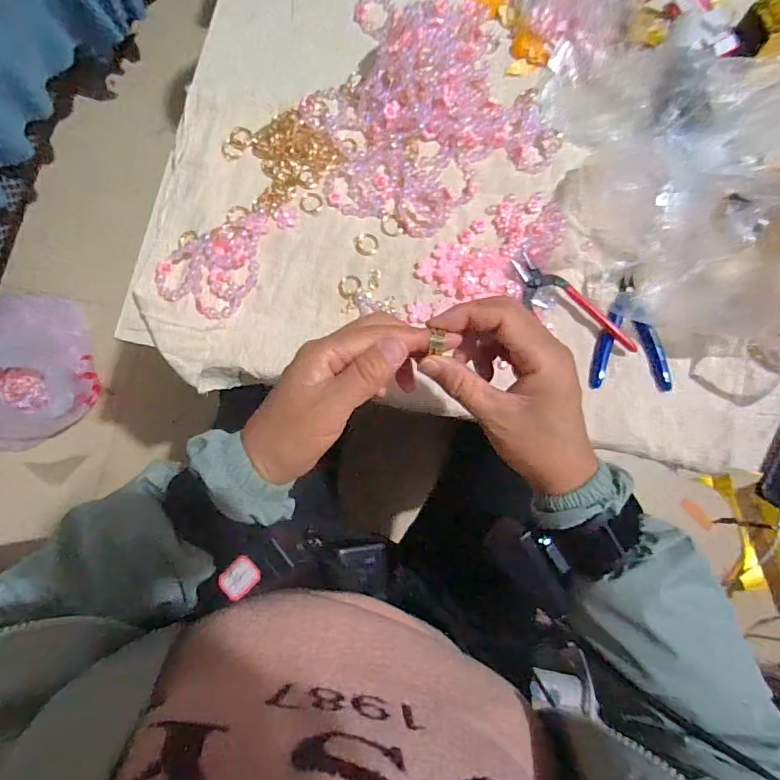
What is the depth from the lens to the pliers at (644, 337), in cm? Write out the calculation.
Opposite edges: (623, 277), (669, 391)
Physical span across the line of sight ≈ 12.5 cm
Apparent span = sqrt((669 - 623)^2 + (391 - 277)^2) = 123 px
Focal length ≈ 470 px
Depth = focal length * physical span / apparent span = 470 * 12.5 / 123 = 47.8 cm
